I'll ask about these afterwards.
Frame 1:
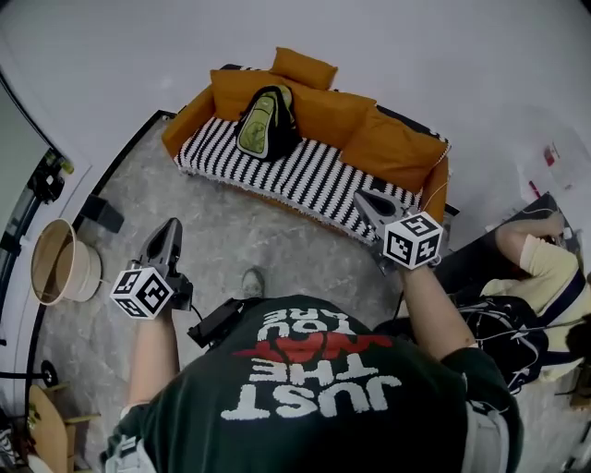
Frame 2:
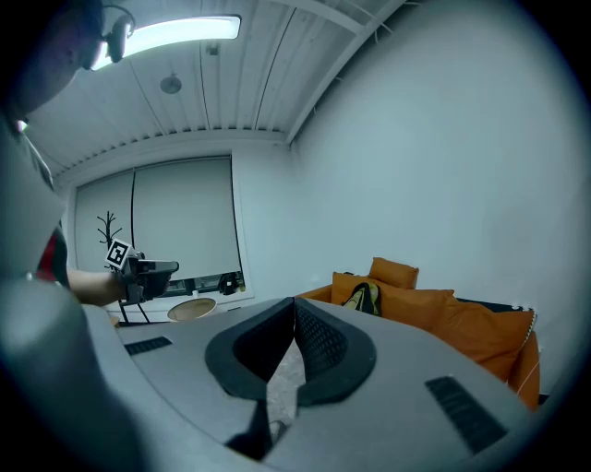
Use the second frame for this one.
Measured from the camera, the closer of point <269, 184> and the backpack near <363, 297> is the backpack near <363, 297>.
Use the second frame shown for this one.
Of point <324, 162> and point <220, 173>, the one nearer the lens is point <324, 162>.
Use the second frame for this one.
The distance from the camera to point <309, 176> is 6.1 feet.
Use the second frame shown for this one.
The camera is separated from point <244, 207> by 6.2 feet.
